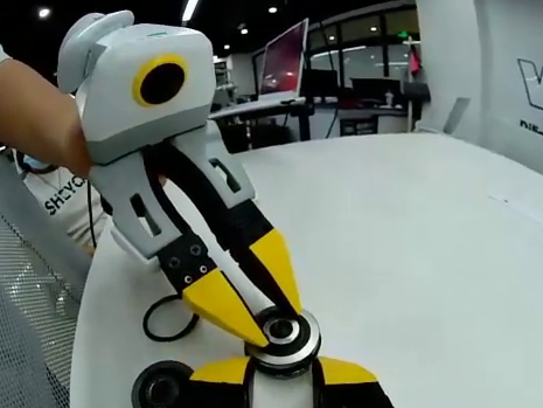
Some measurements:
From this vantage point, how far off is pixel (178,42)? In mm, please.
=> roughly 81 mm
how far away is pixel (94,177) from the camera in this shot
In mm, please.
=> roughly 99 mm
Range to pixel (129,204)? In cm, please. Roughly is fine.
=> roughly 11 cm
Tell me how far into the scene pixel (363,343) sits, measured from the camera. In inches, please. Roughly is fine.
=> roughly 5 in
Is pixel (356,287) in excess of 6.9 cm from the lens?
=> yes
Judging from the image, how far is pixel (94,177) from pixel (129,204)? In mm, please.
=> roughly 24 mm
